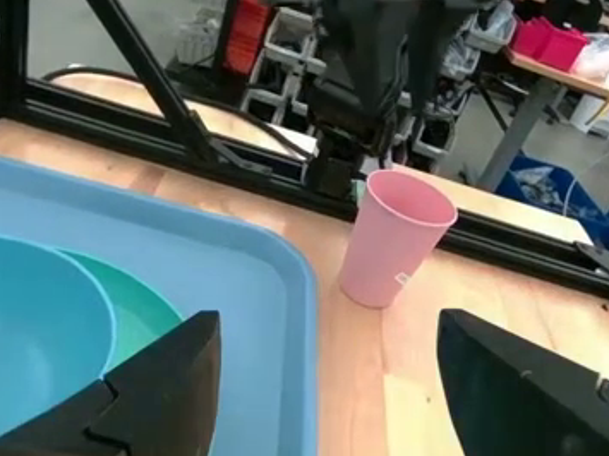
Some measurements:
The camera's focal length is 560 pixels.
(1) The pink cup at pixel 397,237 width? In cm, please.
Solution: 6.8 centimeters
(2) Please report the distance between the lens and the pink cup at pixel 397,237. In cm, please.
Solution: 45.1 centimeters
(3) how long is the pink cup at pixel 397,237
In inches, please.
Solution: 4.8 inches
